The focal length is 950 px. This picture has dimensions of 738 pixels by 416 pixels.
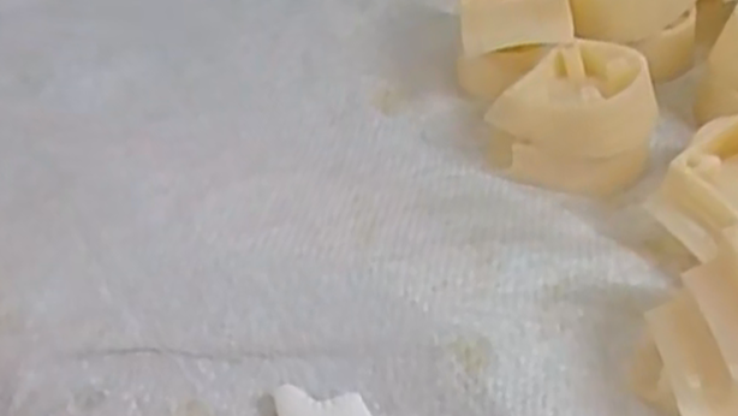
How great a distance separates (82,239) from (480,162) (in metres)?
0.163

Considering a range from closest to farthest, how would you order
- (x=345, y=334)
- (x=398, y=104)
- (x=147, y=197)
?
(x=345, y=334)
(x=147, y=197)
(x=398, y=104)

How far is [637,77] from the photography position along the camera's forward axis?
14.26 inches

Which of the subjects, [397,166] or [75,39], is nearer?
[397,166]

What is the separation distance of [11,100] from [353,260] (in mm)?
186

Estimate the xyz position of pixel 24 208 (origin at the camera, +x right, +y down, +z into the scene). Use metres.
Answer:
(-0.138, 0.000, 0.380)

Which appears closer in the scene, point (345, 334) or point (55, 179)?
point (345, 334)

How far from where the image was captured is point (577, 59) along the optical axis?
1.293 ft

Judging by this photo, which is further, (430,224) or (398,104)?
(398,104)

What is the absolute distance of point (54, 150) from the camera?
1.317 ft

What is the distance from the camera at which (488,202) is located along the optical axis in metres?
0.378

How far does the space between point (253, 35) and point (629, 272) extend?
220mm

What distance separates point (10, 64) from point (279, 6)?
0.436 feet

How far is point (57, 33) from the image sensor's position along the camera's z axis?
0.471 metres

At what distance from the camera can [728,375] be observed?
0.276m

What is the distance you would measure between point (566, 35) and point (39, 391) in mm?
247

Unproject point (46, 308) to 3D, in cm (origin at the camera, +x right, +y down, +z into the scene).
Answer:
(-11.9, 3.7, 34.8)

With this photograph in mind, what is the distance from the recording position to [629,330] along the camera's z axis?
12.98 inches

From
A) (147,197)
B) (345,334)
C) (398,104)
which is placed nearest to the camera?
(345,334)

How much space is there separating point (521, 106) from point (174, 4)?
20.3 cm

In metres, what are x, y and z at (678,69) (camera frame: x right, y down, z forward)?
(0.143, -0.064, 0.439)

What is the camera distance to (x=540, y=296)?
0.339 meters

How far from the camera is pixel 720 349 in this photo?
0.921ft
